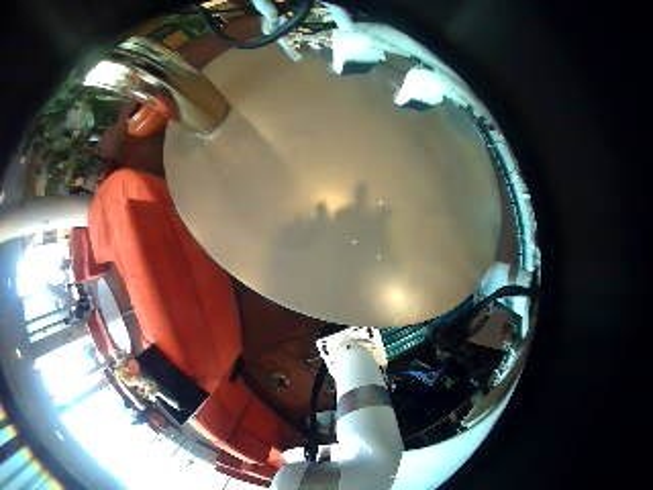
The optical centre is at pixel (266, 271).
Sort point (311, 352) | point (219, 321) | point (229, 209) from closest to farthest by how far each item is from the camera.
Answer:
point (229, 209), point (219, 321), point (311, 352)

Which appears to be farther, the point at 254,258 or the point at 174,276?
the point at 174,276

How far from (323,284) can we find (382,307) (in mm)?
105

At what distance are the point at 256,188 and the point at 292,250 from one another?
0.115 m

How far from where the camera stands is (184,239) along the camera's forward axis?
2.484 feet

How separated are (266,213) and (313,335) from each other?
1.029 m

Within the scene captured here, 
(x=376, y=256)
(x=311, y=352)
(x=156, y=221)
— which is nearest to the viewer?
(x=376, y=256)

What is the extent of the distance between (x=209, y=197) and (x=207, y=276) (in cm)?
65.4

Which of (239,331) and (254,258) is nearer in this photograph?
(254,258)

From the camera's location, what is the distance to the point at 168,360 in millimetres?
581

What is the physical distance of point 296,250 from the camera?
0.741ft

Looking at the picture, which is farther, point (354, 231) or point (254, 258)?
point (254, 258)

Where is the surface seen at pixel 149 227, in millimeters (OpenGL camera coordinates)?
(-543, 205, -588)

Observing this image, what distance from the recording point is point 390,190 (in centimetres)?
16.7

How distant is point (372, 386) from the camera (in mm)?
174

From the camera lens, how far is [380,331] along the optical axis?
0.268 metres

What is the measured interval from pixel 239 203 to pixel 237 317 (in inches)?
38.74

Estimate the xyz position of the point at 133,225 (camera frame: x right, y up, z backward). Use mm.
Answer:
(-589, 204, -523)

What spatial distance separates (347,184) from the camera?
0.186 metres

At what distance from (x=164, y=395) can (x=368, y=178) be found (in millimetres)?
927

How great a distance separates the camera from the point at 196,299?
731mm

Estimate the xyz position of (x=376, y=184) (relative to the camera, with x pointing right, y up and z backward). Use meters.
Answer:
(0.160, 0.126, -0.172)

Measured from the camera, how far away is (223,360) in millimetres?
861
